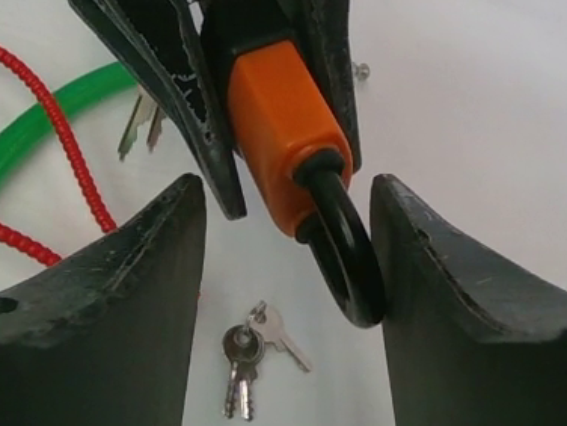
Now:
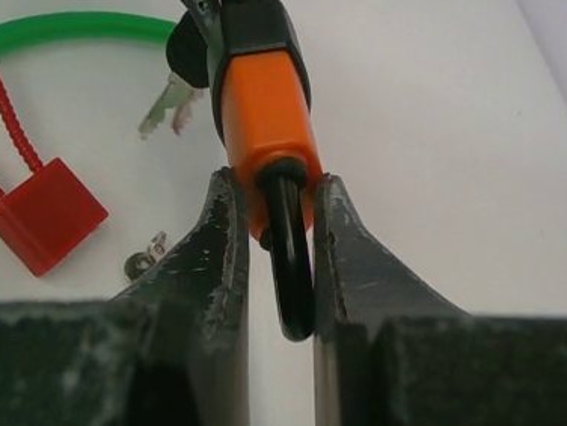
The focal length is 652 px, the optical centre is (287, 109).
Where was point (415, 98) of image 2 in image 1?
[548, 91]
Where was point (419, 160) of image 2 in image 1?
[555, 167]
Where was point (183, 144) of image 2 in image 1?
hidden
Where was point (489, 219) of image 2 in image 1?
out of view
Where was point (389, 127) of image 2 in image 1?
[519, 131]
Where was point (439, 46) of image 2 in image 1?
out of view
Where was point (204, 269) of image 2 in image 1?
on the gripper
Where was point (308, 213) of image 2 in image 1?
on the gripper
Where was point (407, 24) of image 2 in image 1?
out of view
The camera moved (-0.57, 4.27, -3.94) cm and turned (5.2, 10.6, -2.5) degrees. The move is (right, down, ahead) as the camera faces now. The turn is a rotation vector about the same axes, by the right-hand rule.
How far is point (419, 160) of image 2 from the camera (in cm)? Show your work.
In image 1: (555, 167)
Lens distortion: small
Corrected for the turn = (555, 167) rotated by (-5.2, -10.6, 2.5) degrees = (421, 231)
Disparity in y = 231 - 160 = 71 px
Pixels from centre = 231 - 109 = 122 px
Depth = (focal length · move down - pixels from centre · move ahead) / disparity = (652 · 4.27 - 122 · (-3.94)) / 71 = (2784.04 - (-480.68)) / 71 = 3264.72 / 71 = 46.0 cm
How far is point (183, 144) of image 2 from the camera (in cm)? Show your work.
In image 1: hidden, so can't triangulate
Depth by eye ≈ 32.4 cm
